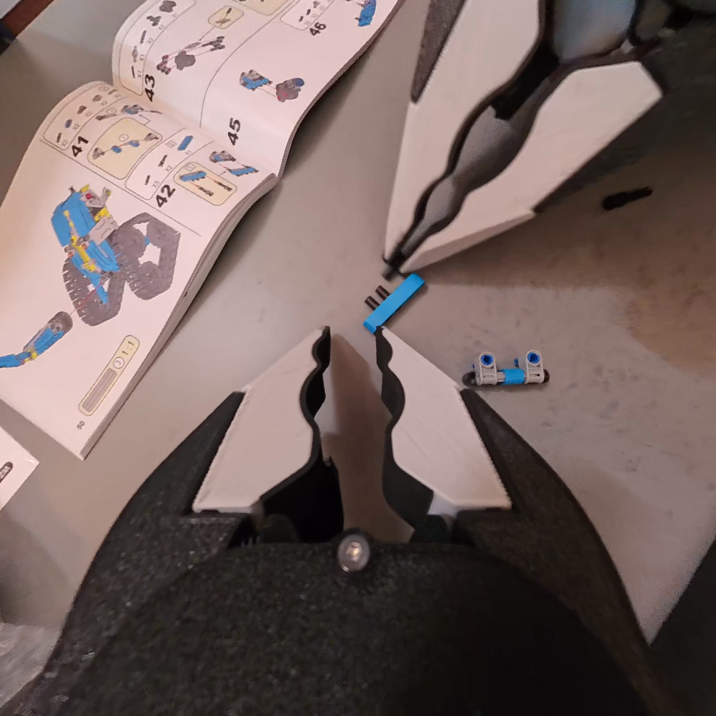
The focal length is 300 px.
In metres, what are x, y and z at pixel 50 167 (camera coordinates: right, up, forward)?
(-0.173, 0.107, 0.169)

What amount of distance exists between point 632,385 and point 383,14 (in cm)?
26.1

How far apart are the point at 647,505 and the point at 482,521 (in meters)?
0.14

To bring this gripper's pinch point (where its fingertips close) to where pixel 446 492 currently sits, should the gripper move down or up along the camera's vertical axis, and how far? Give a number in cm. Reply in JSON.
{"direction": "down", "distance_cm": 4.4}

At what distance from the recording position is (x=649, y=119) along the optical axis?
0.09 m

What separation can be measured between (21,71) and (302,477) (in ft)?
1.07

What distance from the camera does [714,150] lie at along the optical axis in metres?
0.17

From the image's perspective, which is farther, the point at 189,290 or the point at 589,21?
the point at 189,290

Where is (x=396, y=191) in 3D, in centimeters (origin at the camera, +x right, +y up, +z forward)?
(1.7, 7.4, 13.3)

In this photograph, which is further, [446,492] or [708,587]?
[708,587]

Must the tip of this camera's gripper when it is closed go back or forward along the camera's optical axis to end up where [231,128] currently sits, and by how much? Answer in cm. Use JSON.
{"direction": "forward", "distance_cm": 2.2}

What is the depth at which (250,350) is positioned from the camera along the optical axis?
163mm

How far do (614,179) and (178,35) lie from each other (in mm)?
264

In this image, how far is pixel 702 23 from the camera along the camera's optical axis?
0.254ft

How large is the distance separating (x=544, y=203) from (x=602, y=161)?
1.9 centimetres

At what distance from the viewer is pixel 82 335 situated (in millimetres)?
164

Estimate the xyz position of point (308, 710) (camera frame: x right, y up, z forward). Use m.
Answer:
(-0.006, -0.043, 0.037)

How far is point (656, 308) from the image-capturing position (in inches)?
6.10

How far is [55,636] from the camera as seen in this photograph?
0.14 metres

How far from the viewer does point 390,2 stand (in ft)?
0.62

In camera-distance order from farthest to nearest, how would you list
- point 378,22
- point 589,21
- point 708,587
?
point 378,22 → point 708,587 → point 589,21

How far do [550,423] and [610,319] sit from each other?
0.06 metres

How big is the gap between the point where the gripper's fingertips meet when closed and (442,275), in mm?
56

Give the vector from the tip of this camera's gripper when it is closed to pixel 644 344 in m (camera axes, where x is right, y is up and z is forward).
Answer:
(0.146, -0.008, 0.000)

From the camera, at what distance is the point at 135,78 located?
182 millimetres

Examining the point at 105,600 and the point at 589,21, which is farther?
the point at 589,21

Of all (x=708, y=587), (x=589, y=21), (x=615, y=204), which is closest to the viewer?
(x=589, y=21)
